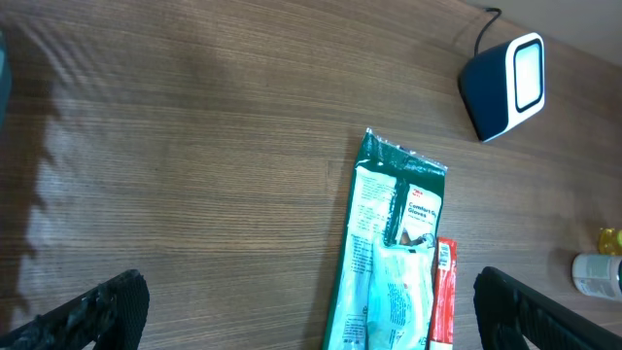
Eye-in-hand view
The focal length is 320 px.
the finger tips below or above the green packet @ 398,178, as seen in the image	below
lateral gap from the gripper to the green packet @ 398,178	right: 10.1 cm
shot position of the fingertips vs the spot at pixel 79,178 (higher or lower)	lower
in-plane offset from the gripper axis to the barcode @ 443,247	right: 16.4 cm / down: 18.2 cm
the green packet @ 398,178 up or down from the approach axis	down
